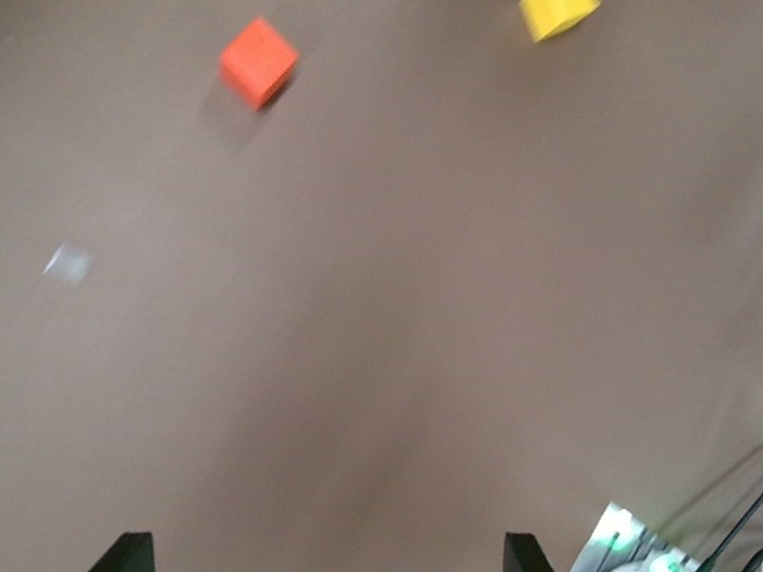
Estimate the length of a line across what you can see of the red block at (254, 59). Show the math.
Physical size ≈ 5.4 cm
Opposite edges: (235, 40), (280, 86)
Size in pixels = √((280 - 235)² + (86 - 40)²) = 64 px
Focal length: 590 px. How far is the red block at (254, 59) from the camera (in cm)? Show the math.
Distance from the camera = focal length × physical size / size in pixels = 590 × 5.4 / 64 = 49.8 cm
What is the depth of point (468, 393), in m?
0.65
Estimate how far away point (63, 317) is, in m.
0.53
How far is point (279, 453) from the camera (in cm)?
59.4
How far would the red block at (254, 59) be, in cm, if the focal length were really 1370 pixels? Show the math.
Distance from the camera = focal length × physical size / size in pixels = 1370 × 5.4 / 64 = 115.6 cm
